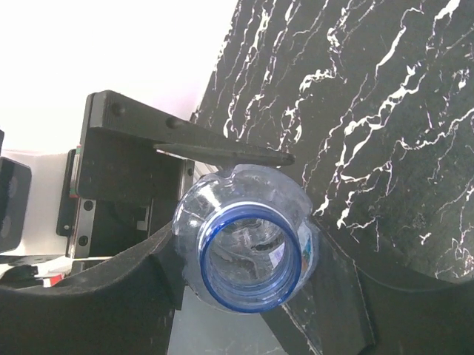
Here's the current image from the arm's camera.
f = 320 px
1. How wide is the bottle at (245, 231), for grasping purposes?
5.0 cm
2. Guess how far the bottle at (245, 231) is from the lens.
12.1 cm
